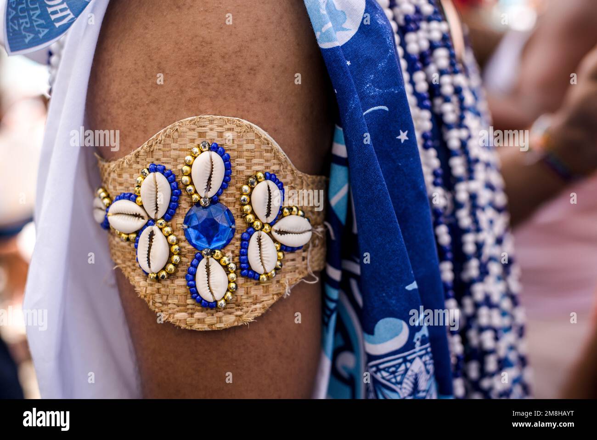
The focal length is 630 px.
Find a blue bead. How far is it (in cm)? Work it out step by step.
Position in the image: (209, 226)
Edge pixels: (184, 229), (234, 223)
Size in pixels = √((234 − 184)² + (229 − 223)²) = 50 px
True size ≈ 2.0 cm
Depth = focal length × true size / size in pixels = 630 × 2.0 / 50 = 25.2 cm
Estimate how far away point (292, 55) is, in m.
0.261
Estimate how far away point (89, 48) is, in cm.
26.8
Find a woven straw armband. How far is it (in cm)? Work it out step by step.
Position in the image: (242, 168)
Edge pixels: (199, 116), (231, 326)
Size in pixels = √((231 − 199)² + (326 − 116)²) = 212 px
True size ≈ 8.7 cm
Depth = focal length × true size / size in pixels = 630 × 8.7 / 212 = 25.9 cm
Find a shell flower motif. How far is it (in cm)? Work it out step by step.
Position in the image: (200, 231)
Edge pixels: (205, 140), (212, 308)
Size in pixels = √((212 − 205)² + (308 − 140)²) = 168 px
True size ≈ 6.8 cm
Depth = focal length × true size / size in pixels = 630 × 6.8 / 168 = 25.5 cm
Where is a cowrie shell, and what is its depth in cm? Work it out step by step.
Position in the image: (155, 195)
Edge pixels: (155, 173), (156, 219)
Size in pixels = √((156 − 155)² + (219 − 173)²) = 46 px
True size ≈ 1.9 cm
Depth = focal length × true size / size in pixels = 630 × 1.9 / 46 = 26.0 cm
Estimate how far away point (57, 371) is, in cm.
29.2
